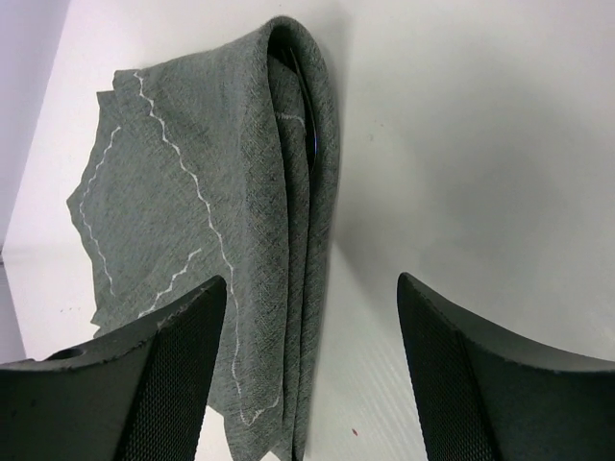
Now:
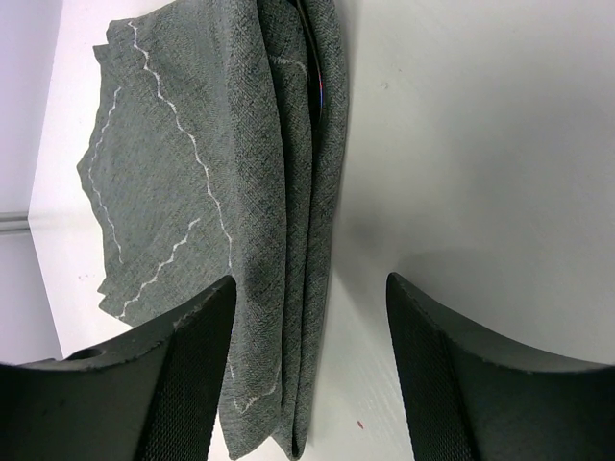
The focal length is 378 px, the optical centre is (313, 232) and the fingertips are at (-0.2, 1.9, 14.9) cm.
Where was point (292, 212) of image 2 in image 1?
[293, 242]
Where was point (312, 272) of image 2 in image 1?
[310, 295]
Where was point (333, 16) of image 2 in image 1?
[327, 82]
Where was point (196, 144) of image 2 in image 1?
[198, 182]
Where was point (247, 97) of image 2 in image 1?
[258, 147]
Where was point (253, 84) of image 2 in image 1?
[263, 136]
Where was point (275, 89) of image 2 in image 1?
[280, 140]
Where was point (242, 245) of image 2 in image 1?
[251, 272]
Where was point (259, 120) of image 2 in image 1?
[268, 166]
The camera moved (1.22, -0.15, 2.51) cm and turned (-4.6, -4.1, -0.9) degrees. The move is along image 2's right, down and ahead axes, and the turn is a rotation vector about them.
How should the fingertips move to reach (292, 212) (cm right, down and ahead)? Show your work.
Match in image 1: (293, 242)
Lens distortion: small
Without the rotation = (293, 242) rotated by (4.6, 4.1, 0.9) degrees = (320, 212)
Shift in x = 320 - 292 = 28 px
Pixels from centre = 320 - 313 = 7 px
Depth = (focal length * move right - pixels from centre * move ahead) / shift = (378 * 1.22 - 7 * 2.51) / 28 = (461.16 - 17.57) / 28 = 443.59 / 28 = 15.8 cm
Right of the camera = (x - centre x) * depth / focal length = (292 - 313) * 15.8 / 378 = -0.9 cm
Down from the camera = (y - centre y) * depth / focal length = (212 - 232) * 15.8 / 378 = -0.8 cm
From the fingertips = (right, down, depth) - fingertips = (-0.9, -0.8, 15.8) - (-0.2, 1.9, 14.9) = (-0.7, -2.7, 0.9) cm
Between the fingers? no
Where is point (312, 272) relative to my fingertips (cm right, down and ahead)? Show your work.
Match in image 1: (310, 295)
Lens distortion: small
Without the rotation = (310, 295) rotated by (4.6, 4.1, 0.9) degrees = (336, 264)
Shift in x = 336 - 312 = 24 px
Pixels from centre = 336 - 313 = 23 px
Depth = (focal length * move right - pixels from centre * move ahead) / shift = (378 * 1.22 - 23 * 2.51) / 24 = (461.16 - 57.73) / 24 = 403.43 / 24 = 16.8 cm
Right of the camera = (x - centre x) * depth / focal length = (312 - 313) * 16.8 / 378 = 0.0 cm
Down from the camera = (y - centre y) * depth / focal length = (272 - 232) * 16.8 / 378 = 1.8 cm
From the fingertips = (right, down, depth) - fingertips = (0.0, 1.8, 16.8) - (-0.2, 1.9, 14.9) = (0.2, -0.1, 1.9) cm
Between the fingers? maybe
